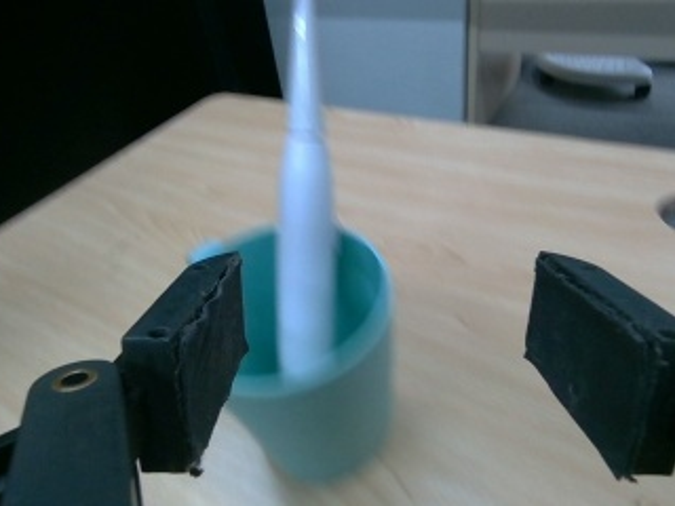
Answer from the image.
**Compared with the mug @ (332, 420), is point (266, 64) closer to the camera? Write 1 for yes and 0 for no.**
0

**Along the optical axis, what's the offset from point (486, 435) to point (663, 89) in metres?**
Around 1.372 m

**The toothbrush @ (306, 199) from the mug @ (332, 420), distance in metres?**
Around 0.084 m

**From point (486, 435), how far is point (205, 127) in metres?**
Around 0.471 m

**What distance is there between point (507, 49) and point (663, 89) in metres?**
Around 0.764 m

**I want the depth gap: how far behind the toothbrush @ (306, 199) is point (665, 479) in metres?**
Around 0.028 m

**Work out how far point (507, 49) is from the camera's viewpoint. Give it in metres.**
Around 1.266 m

